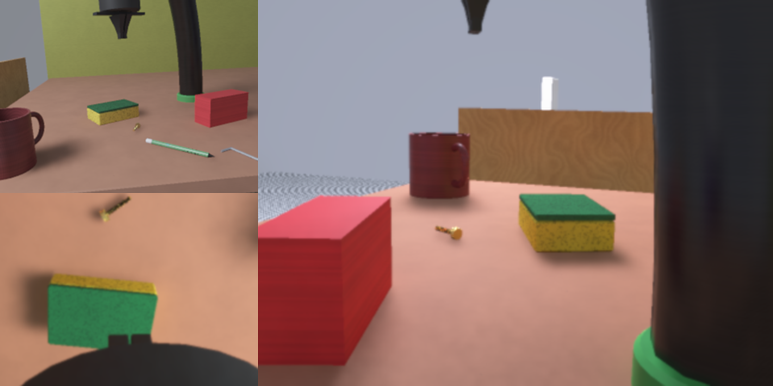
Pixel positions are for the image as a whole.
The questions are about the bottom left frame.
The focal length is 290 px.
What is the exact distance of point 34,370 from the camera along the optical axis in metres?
0.380

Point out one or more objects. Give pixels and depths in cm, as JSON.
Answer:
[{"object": "sponge", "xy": [98, 309], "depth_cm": 30.5}, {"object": "bolt", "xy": [113, 209], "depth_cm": 28.9}]

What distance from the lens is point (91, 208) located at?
0.296m

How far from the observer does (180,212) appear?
0.302 meters

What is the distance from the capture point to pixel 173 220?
30.5 centimetres

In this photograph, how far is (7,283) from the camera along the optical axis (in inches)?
12.81

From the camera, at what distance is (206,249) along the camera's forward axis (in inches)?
12.57

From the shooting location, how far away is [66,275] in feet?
1.048
